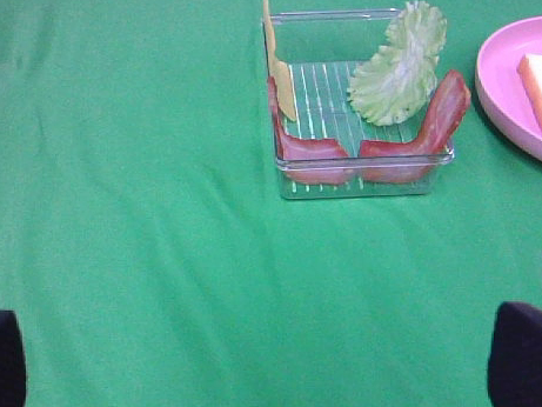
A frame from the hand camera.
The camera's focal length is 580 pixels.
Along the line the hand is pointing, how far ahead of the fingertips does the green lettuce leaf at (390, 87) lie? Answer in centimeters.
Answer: ~40 centimeters
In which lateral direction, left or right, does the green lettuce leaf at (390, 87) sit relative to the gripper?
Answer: Right
